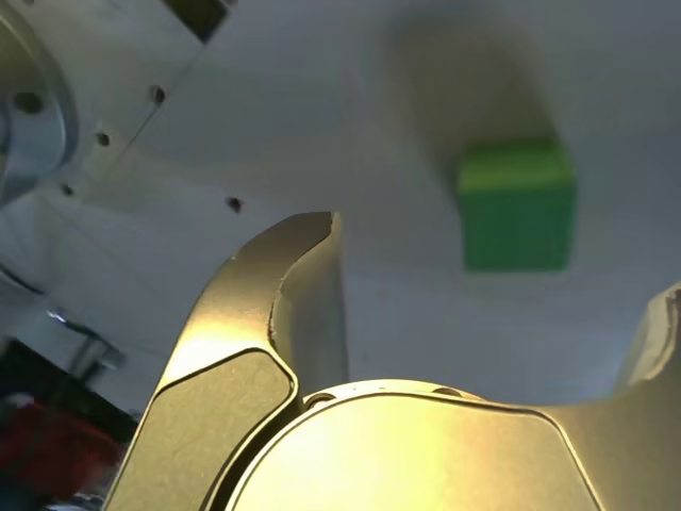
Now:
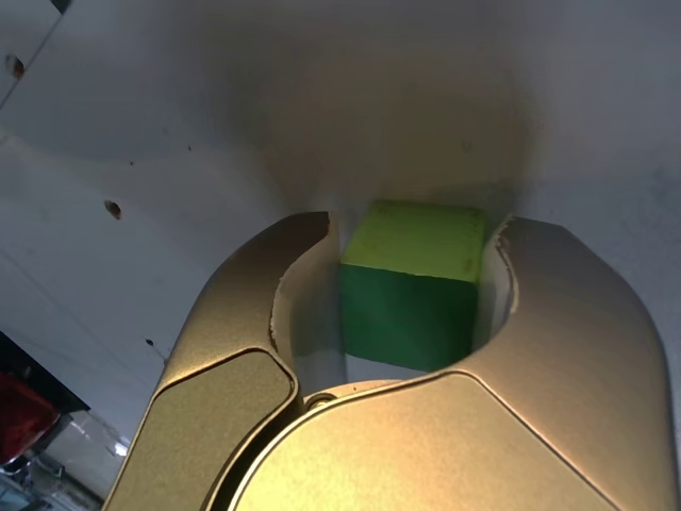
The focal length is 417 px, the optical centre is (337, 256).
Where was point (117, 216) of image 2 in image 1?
[237, 210]
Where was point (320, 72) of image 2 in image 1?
[429, 54]
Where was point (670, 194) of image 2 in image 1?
out of view
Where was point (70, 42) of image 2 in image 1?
[209, 65]
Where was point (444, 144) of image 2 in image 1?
[533, 94]
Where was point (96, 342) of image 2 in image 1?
hidden
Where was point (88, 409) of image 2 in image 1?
hidden
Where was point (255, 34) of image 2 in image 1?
[374, 32]
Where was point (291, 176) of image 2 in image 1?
[401, 144]
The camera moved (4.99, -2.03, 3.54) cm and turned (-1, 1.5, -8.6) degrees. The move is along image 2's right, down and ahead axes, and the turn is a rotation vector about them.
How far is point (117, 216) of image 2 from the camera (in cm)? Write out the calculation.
In image 1: (237, 210)
Lens distortion: small
Corrected for the turn = (237, 210) rotated by (1, -1.5, 8.6) degrees = (234, 187)
Parallax in x = 234 − 117 = 117 px
Pixels from centre = 234 − 337 = -103 px
Depth = (focal length × move right − pixels from centre × move ahead) / parallax = (417 × 4.99 − (-103) × 3.54) / 117 = (2080.83 − (-364.62)) / 117 = 2445.45 / 117 = 20.9 cm
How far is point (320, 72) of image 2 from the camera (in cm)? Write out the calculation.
In image 1: (429, 54)
Lens distortion: small
Corrected for the turn = (429, 54) rotated by (1, -1.5, 8.6) degrees = (448, 62)
Parallax in x = 448 − 320 = 128 px
Pixels from centre = 448 − 337 = 111 px
Depth = (focal length × move right − pixels from centre × move ahead) / parallax = (417 × 4.99 − 111 × 3.54) / 128 = (2080.83 − 392.94) / 128 = 1687.89 / 128 = 13.2 cm
